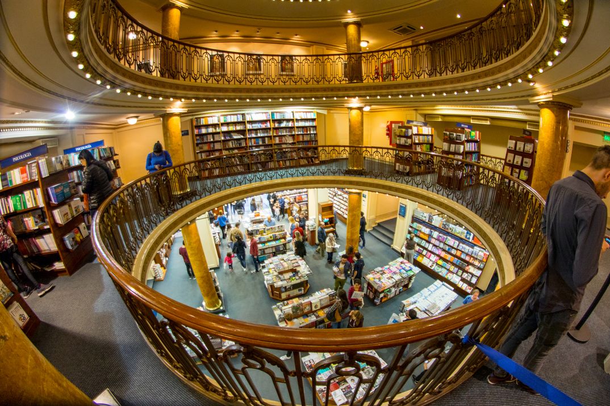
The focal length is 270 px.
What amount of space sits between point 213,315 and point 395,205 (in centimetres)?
1328

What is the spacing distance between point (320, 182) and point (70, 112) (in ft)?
21.9

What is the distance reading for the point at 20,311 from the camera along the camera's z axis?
8.30 ft

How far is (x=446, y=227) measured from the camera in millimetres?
9227

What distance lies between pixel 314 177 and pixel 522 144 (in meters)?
5.63

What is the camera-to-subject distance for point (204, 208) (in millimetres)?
7387

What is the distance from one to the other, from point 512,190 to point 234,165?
6.67 metres

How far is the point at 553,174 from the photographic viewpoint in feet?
17.9

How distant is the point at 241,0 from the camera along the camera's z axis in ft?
25.0

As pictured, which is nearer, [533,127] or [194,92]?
[194,92]

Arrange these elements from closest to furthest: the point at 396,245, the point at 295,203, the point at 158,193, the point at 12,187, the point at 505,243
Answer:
the point at 12,187
the point at 505,243
the point at 158,193
the point at 396,245
the point at 295,203

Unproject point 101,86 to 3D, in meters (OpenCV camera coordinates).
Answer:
(-3.05, -1.75, 4.06)

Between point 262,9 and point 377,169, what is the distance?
6323mm

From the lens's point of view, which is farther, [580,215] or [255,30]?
[255,30]

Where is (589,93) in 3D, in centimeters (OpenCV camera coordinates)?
(456, -176, 434)

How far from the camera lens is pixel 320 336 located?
1.06 m

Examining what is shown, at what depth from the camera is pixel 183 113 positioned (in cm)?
759

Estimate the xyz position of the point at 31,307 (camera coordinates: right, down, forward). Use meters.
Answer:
(-3.16, 1.20, 3.13)

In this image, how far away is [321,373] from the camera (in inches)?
195

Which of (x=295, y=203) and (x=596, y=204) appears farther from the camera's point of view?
(x=295, y=203)

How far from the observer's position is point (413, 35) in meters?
10.7

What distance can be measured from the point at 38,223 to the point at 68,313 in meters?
1.74

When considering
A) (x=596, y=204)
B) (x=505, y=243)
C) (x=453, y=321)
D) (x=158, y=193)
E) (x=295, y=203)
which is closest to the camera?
(x=453, y=321)
